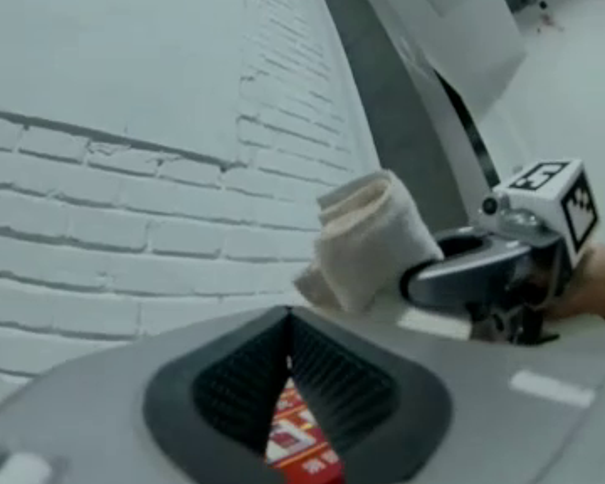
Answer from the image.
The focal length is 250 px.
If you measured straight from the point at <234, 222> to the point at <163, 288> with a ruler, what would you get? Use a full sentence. From the point at <234, 222> to the point at <163, 288> it is 15.9 cm.
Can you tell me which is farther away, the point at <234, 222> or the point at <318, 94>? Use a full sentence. Between the point at <234, 222> and the point at <318, 94>, the more distant from the lens is the point at <318, 94>.
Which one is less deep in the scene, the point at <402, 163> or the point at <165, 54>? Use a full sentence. Of the point at <402, 163> and the point at <165, 54>, the camera is closer to the point at <165, 54>.
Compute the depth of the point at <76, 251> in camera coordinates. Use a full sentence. In this image, the depth of the point at <76, 251> is roughly 27.9 cm.
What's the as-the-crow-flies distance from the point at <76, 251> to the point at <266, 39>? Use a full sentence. The estimated distance from the point at <266, 39> to the point at <76, 251> is 71.9 cm.
